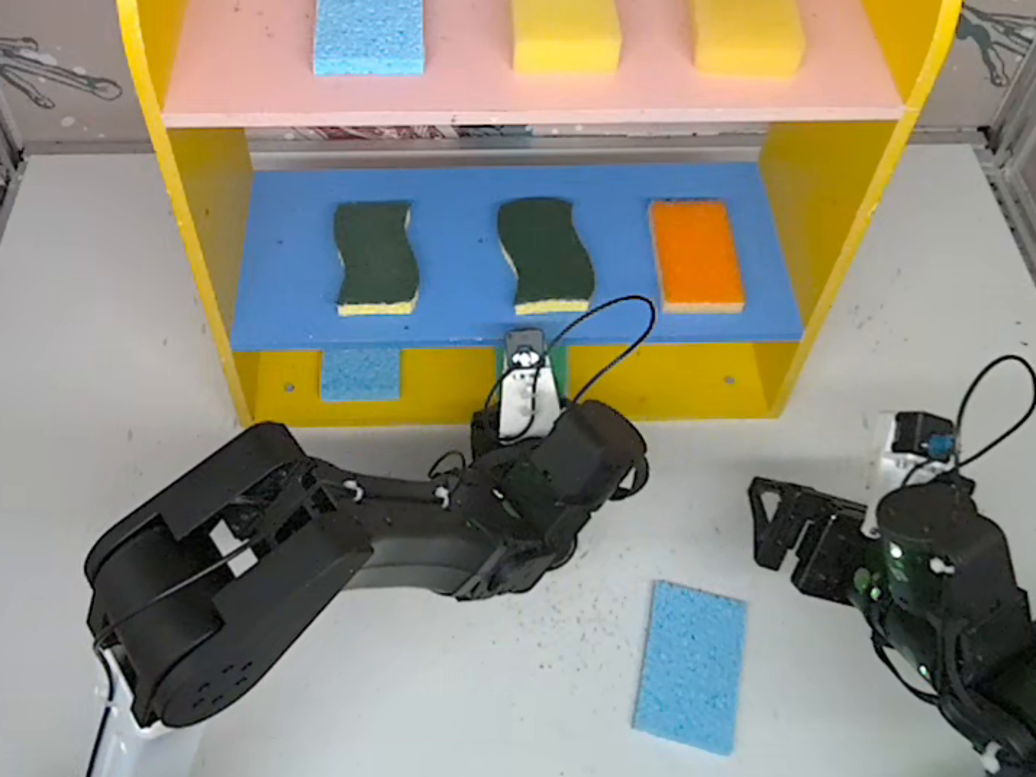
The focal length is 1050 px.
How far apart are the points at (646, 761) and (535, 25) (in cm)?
56.7
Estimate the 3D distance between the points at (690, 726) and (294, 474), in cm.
44.9
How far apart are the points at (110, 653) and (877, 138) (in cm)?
56.8
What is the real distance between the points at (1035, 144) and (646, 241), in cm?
60.0
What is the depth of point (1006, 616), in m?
0.614
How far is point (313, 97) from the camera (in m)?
0.701
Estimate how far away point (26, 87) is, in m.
1.218
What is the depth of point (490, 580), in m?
0.694
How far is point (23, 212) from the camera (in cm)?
120.3
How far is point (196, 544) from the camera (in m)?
0.517
